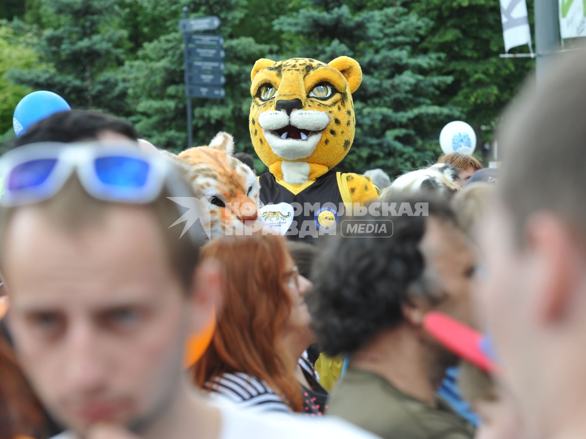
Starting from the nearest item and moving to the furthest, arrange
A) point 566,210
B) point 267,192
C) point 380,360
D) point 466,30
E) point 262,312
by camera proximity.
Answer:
point 566,210 < point 380,360 < point 262,312 < point 267,192 < point 466,30

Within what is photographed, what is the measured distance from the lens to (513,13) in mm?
7025

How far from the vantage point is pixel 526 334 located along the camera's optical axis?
72 centimetres

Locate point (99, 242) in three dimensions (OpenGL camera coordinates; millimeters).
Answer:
(-270, -33, -982)

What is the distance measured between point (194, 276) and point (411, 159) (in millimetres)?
13880

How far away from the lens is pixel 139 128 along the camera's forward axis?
629 inches

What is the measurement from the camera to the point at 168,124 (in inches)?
643

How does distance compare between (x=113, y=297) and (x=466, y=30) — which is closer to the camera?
(x=113, y=297)

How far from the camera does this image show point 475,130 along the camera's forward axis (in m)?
20.7

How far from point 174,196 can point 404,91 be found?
1421 centimetres

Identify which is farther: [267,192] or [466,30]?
[466,30]

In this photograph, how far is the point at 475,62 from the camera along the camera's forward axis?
20.2 meters

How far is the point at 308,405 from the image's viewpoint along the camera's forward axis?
8.09ft

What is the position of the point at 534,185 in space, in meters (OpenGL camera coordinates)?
(0.24, 0.03, -0.70)

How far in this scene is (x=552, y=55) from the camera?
600 cm

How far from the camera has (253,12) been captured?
24.5 metres

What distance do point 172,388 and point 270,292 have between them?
1.30 m

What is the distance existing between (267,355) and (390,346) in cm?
57

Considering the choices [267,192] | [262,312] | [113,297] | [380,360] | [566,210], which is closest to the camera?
[566,210]

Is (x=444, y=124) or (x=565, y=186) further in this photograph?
(x=444, y=124)

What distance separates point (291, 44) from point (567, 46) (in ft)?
43.5

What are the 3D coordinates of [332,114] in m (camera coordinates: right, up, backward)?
(0.34, 0.92, -6.16)

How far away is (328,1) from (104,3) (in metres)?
5.80
